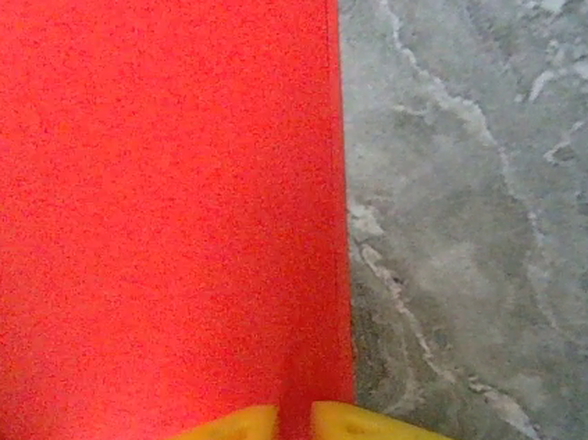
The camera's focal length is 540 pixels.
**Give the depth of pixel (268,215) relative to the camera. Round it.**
8cm

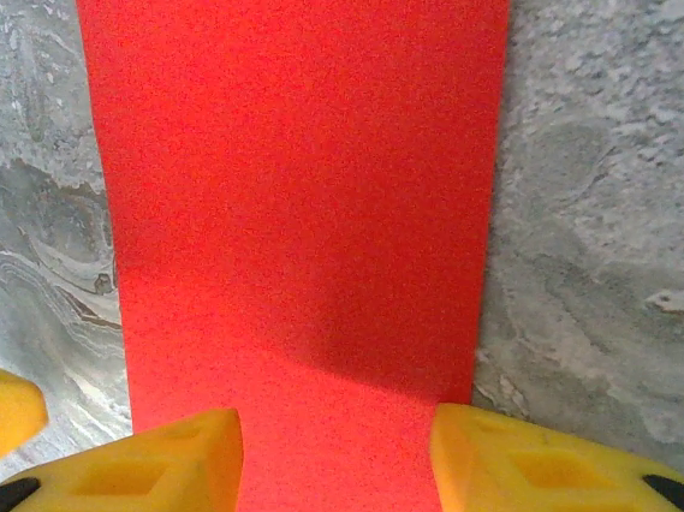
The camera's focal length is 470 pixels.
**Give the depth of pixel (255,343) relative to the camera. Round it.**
11cm

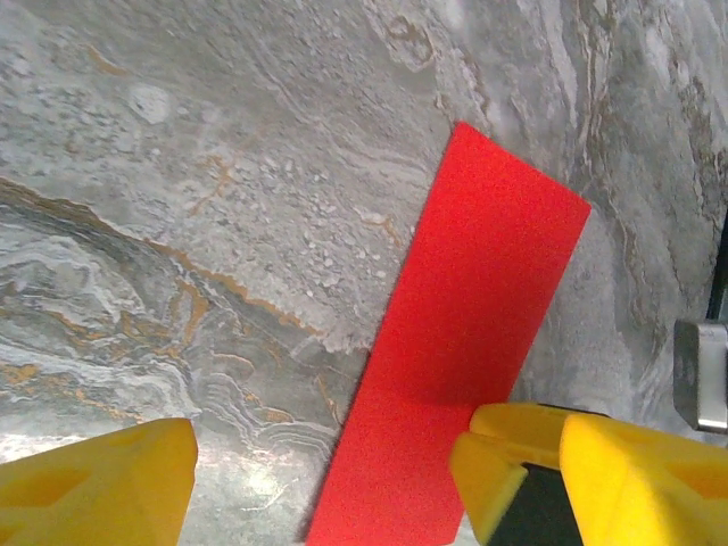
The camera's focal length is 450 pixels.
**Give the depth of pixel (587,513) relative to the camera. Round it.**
8cm

